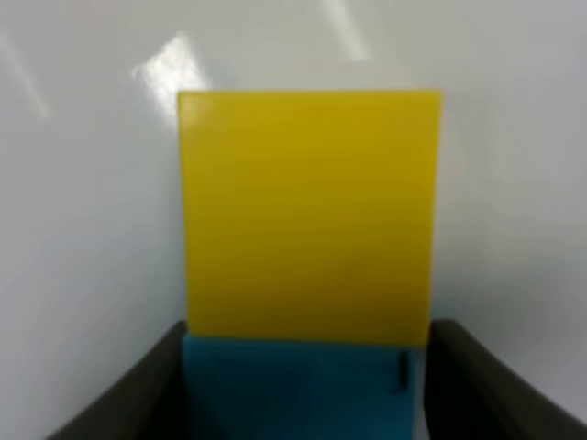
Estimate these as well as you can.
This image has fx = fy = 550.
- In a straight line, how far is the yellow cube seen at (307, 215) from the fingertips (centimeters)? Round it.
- 4 centimeters
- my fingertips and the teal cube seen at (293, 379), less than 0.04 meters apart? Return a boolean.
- true
